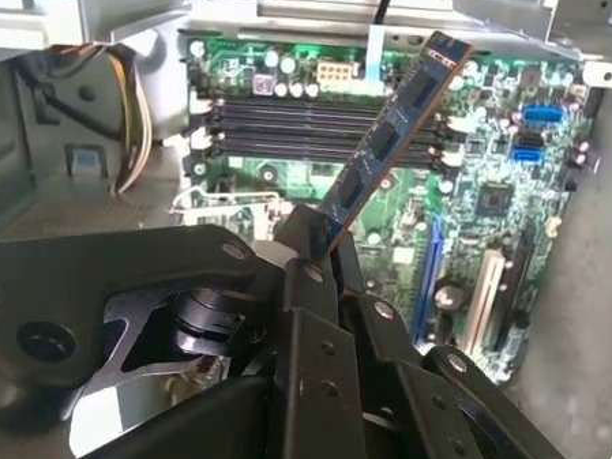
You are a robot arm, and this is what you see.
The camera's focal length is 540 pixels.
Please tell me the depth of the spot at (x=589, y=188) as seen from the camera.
About 33.2 centimetres
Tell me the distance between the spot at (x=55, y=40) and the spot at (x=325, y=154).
About 18.6 centimetres
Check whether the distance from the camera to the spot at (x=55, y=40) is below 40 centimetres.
Yes
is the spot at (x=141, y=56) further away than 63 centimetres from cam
No
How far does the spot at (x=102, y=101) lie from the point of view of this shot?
About 33.7 centimetres
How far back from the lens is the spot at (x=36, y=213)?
About 30.4 centimetres
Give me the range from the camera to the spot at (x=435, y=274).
About 37.0 centimetres
